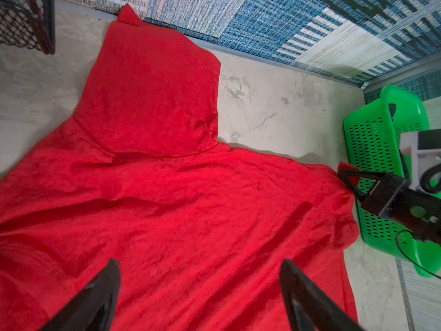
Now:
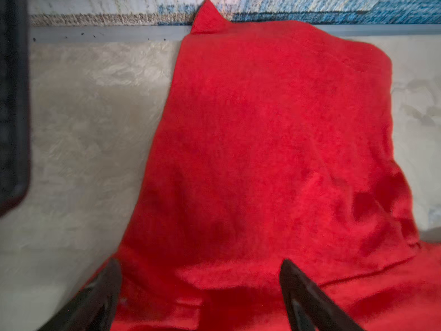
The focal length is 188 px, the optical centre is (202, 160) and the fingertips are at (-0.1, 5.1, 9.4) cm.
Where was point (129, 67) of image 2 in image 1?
[75, 29]
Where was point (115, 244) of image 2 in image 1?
[64, 123]
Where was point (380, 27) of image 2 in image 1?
[223, 48]
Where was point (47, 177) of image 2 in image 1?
[16, 79]
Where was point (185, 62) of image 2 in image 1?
[112, 36]
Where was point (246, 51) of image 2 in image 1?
[149, 39]
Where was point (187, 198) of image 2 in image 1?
[109, 106]
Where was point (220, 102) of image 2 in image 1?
[131, 62]
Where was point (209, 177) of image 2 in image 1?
[123, 98]
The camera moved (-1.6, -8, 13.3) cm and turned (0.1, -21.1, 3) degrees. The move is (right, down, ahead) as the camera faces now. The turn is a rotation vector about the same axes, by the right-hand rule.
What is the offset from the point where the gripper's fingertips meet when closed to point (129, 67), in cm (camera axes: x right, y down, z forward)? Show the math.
Same point in image 1: (75, 29)
Lens distortion: small
Without the rotation = (75, 29) rotated by (-0.1, 21.1, -3) degrees = (154, 54)
Parallax in x = 154 − 129 = 25 px
Pixels from centre = 154 − 202 = -48 px
Depth = (focal length × move right − pixels from centre × move ahead) ÷ parallax = (188 × (-1.6) − (-48) × 13.3) ÷ 25 = (-300.8 − (-638.4)) ÷ 25 = 337.6 ÷ 25 = 13.5 cm
Right of the camera ≈ -5.2 cm
Down from the camera ≈ -6.2 cm
From the fingertips = (right, down, depth) − fingertips = (-5.2, -6.2, 13.5) − (-0.1, 5.1, 9.4) = (-5.1, -11.3, 4.1) cm
Between the fingers? no
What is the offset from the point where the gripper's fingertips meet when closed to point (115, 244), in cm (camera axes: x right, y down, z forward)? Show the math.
Same point in image 1: (64, 123)
Lens distortion: small, but non-square pixels can throw off triangulation
Depth ≈ 11.7 cm
Right of the camera ≈ -5.3 cm
Down from the camera ≈ 4.9 cm
From the fingertips = (right, down, depth) − fingertips = (-5.3, 4.9, 11.7) − (-0.1, 5.1, 9.4) = (-5.2, -0.2, 2.3) cm
Between the fingers? no
